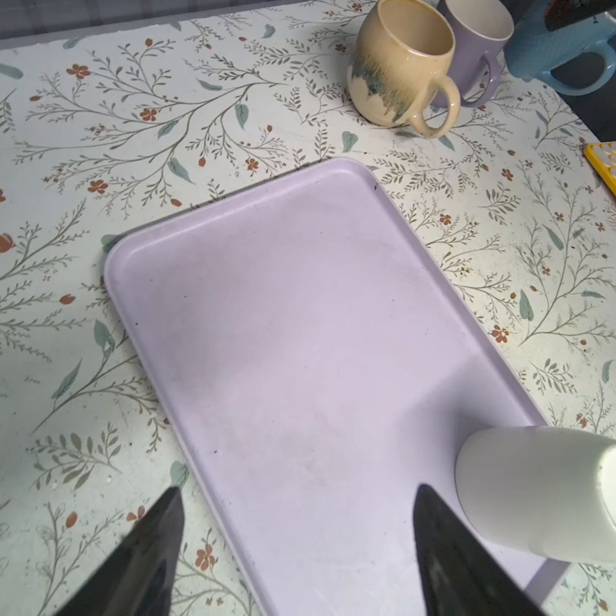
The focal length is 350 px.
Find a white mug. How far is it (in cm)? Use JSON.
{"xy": [562, 495], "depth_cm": 20.3}
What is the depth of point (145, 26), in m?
0.372
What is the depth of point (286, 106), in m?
0.381
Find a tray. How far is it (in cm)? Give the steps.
Location: (326, 368)
Opposite edges: (190, 465), (479, 323)
Size in the image = sqrt((479 - 190)^2 + (465 - 323)^2) = 322 px
Real size: about 27.4 cm
Depth = focal length * real size / size in the image = 350 * 27.4 / 322 = 29.8 cm
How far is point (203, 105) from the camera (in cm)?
35.3
